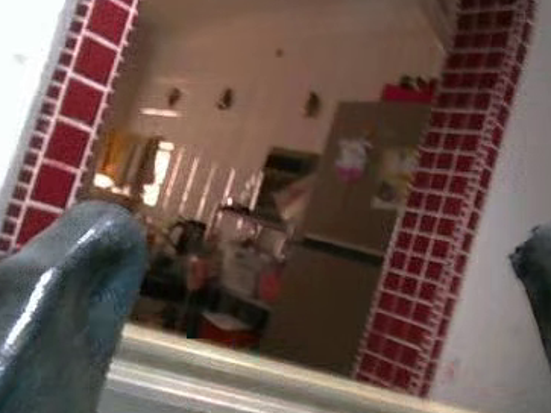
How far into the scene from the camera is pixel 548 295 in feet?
0.291

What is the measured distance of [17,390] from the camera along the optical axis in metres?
0.062

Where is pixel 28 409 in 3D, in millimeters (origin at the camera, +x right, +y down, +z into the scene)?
(-25, 21, 63)

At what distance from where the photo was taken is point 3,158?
73.8 cm

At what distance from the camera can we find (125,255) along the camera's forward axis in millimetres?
90

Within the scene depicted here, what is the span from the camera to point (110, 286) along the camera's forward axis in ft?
0.277

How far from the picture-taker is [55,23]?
29.55 inches

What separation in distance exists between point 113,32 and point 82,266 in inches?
29.69

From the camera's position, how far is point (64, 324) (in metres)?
0.072

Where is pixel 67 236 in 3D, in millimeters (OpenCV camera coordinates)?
(-28, 4, 84)

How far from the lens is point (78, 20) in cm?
75.0

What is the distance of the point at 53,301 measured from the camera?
0.070 metres

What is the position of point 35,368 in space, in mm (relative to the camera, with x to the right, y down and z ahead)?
(-25, 17, 65)
